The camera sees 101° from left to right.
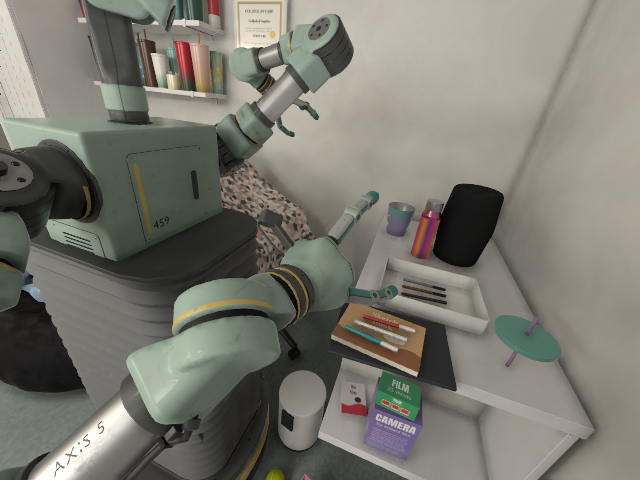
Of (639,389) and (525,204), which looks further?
(525,204)

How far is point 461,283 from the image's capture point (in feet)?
2.985

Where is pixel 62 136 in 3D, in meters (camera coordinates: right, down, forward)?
(-0.354, -0.142, 0.363)

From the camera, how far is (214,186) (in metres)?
0.620

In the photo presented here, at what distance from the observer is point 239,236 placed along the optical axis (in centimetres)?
56.2

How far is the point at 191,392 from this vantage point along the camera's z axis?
176 mm

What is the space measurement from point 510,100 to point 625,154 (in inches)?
25.20

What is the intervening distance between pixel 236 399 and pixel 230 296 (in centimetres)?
69.4

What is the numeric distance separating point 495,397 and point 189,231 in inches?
29.69

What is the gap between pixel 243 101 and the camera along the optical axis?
1539 mm

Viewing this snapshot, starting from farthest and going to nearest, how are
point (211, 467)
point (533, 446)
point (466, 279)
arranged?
point (466, 279)
point (211, 467)
point (533, 446)

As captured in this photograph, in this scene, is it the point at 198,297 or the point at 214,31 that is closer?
the point at 198,297

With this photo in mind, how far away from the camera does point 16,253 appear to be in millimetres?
289

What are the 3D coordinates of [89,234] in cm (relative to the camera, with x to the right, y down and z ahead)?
(-38.0, -0.9, 43.5)

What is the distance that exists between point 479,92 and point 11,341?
2167 mm

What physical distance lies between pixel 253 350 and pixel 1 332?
4.978 feet

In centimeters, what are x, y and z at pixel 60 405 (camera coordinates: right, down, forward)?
(-108.3, 69.0, 110.1)

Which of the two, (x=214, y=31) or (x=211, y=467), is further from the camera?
(x=214, y=31)

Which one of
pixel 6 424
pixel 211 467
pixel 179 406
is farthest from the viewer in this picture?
pixel 6 424

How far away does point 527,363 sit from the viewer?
0.661 metres

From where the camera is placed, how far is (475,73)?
113.6 centimetres

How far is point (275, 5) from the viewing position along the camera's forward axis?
49.90 inches

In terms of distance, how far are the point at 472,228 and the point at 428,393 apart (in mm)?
633
